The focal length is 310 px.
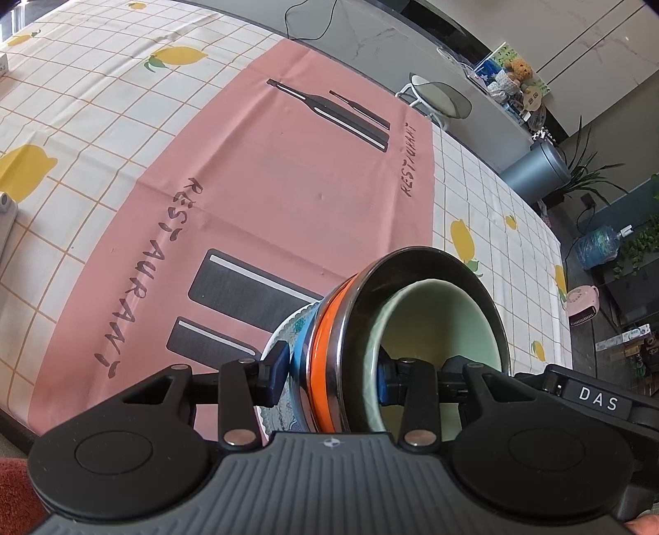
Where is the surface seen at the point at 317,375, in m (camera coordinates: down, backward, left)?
(0.038, -0.111, 0.005)

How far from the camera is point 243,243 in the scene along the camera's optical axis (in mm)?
233

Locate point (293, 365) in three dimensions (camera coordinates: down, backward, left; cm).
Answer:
(3.9, -12.7, 1.6)

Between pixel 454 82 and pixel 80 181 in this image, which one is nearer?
pixel 80 181

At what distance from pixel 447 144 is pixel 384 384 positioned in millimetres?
484

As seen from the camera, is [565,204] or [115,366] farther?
[565,204]

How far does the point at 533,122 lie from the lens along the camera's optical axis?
1285 millimetres

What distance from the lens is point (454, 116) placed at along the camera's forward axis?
1098 mm

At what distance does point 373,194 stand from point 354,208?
3.7 centimetres

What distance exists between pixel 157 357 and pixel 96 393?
0.053 m

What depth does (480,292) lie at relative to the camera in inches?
6.50

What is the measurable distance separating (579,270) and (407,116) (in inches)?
86.97

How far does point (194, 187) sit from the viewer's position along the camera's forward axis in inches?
9.04

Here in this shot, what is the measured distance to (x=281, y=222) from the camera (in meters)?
0.256

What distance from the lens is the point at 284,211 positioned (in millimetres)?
261

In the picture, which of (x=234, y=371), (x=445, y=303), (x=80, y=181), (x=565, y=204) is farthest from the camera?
(x=565, y=204)

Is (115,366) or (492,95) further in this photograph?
(492,95)

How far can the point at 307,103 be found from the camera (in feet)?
1.099

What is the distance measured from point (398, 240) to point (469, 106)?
104.8cm

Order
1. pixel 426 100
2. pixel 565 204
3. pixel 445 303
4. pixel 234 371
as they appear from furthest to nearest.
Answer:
1. pixel 565 204
2. pixel 426 100
3. pixel 445 303
4. pixel 234 371

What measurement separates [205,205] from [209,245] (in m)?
0.035

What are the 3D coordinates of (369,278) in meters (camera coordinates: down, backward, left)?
(0.001, -0.126, -0.016)

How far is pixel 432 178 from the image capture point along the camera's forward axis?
15.40 inches
